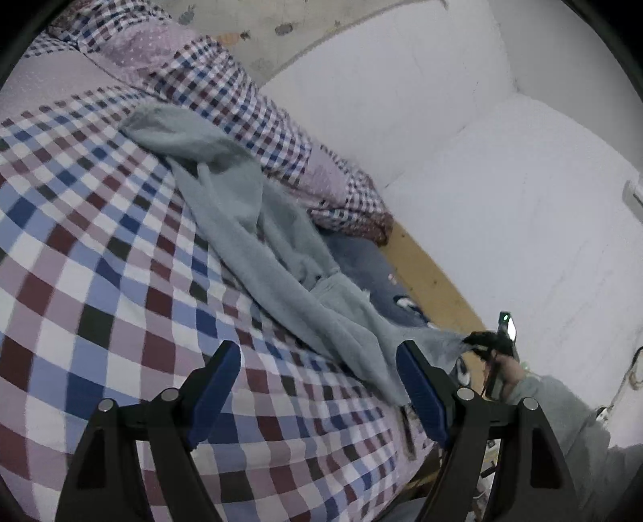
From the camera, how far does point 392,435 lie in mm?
391

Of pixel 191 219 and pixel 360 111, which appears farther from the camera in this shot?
pixel 360 111

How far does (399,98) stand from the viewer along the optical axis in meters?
1.15

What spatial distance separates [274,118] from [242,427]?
90.1 cm

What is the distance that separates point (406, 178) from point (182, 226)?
1.63 m

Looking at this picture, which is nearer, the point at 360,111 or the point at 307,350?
the point at 307,350

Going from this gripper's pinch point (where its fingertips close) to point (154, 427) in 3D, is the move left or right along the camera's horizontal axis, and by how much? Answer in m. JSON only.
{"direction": "left", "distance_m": 0.050}

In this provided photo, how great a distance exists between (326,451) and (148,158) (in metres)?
0.50

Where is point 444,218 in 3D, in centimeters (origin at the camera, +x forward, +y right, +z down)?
(129.5, 74.8, -35.3)

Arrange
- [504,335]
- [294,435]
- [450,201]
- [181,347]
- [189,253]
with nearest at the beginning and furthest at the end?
[181,347] → [294,435] → [189,253] → [504,335] → [450,201]

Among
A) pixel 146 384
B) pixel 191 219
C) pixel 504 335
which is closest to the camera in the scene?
pixel 146 384

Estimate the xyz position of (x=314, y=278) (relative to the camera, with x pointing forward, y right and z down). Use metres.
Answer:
(0.538, -0.006, 0.001)

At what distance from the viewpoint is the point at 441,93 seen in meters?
1.15

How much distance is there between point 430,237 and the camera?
130.6cm

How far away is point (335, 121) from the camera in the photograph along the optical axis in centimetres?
117.9

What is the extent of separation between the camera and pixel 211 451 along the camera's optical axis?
5.16 inches

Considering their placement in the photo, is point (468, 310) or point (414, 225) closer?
point (468, 310)

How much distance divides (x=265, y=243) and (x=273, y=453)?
0.42 metres

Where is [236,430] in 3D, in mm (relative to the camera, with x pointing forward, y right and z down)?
(159, -63, 119)

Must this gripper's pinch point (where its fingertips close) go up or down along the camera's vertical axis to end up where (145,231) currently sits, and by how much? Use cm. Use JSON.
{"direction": "up", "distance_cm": 8.8}

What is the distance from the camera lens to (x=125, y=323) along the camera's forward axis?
0.446 feet

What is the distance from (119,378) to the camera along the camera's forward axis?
10.9 cm

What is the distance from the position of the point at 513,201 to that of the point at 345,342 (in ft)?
4.60

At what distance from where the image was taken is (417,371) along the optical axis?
3.50 inches

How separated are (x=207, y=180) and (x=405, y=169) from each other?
1.56 meters

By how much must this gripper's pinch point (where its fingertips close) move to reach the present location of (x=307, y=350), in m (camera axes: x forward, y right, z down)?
(0.228, -0.015, 0.073)

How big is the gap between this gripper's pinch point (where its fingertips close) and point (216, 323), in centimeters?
13.8
